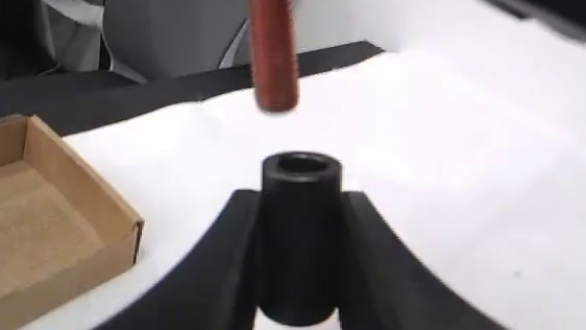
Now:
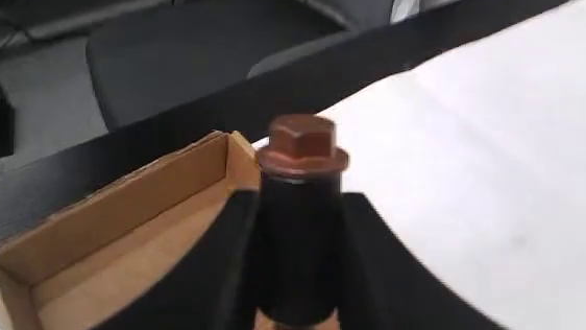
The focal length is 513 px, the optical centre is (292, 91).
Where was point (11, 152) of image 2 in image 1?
out of view
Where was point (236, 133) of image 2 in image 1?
[36, 117]
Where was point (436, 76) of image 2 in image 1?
[222, 106]
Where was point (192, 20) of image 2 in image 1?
[27, 90]
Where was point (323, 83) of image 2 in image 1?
[128, 105]
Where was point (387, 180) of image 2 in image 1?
[165, 166]
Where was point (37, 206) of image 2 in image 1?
out of view
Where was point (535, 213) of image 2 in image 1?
hidden
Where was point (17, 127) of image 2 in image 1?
out of view
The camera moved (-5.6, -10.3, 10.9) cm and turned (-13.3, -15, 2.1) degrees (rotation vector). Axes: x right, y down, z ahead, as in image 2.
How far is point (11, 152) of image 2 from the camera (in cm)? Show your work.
In image 1: out of view, so can't triangulate
Depth ≈ 129.6 cm
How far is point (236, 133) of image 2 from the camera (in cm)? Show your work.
In image 1: (36, 117)
Lens distortion: small
With the camera's turn undone = (36, 117) rotated by (13.3, 15, -2.1) degrees = (185, 6)
Shift in y = 6 - 133 = -127 px
Pixels from centre = 6 - 91 = -85 px
Depth = (focal length · move down - pixels from centre · move ahead) / shift = (513 · (-10.3) - (-85) · 10.9) / (-127) = (-5283.9 - (-926.5)) / (-127) = -4357.4 / (-127) = 34.3 cm
